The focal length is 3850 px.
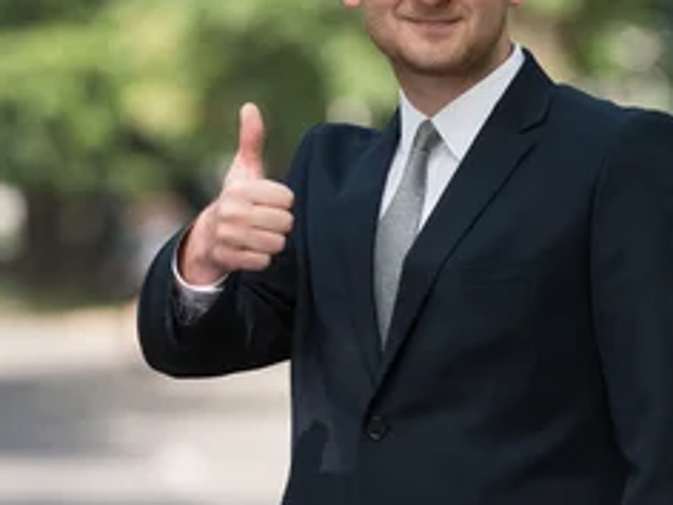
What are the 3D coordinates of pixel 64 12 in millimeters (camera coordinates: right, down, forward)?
(-4187, -3682, 59288)

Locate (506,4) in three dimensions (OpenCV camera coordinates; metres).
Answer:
(0.19, -0.27, 4.27)

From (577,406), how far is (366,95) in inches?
1763

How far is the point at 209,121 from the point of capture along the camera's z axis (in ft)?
176

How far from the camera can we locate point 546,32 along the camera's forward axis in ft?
117

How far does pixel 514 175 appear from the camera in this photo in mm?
4244

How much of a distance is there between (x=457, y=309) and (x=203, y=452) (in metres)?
24.1

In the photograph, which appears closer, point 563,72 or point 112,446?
point 112,446

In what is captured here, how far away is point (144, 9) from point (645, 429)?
47.8m

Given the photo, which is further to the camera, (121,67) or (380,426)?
(121,67)

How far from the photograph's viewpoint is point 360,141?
4499 millimetres

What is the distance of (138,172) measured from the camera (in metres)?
59.3

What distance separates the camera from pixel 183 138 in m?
57.6

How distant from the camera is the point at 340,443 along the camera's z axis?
427 centimetres

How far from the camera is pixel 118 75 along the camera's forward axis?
5668 cm

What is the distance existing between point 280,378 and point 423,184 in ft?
120

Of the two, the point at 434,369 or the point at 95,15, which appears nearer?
the point at 434,369

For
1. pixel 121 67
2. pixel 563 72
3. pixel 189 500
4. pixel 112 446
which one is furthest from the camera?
pixel 121 67

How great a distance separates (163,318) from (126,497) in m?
19.2

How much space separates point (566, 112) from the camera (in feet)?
14.1

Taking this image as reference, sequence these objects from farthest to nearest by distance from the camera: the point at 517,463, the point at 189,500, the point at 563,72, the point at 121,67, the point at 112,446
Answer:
the point at 121,67 → the point at 563,72 → the point at 112,446 → the point at 189,500 → the point at 517,463

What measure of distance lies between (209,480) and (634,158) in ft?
68.5

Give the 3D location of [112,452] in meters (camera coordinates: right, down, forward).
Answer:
(-1.66, 1.48, 28.51)
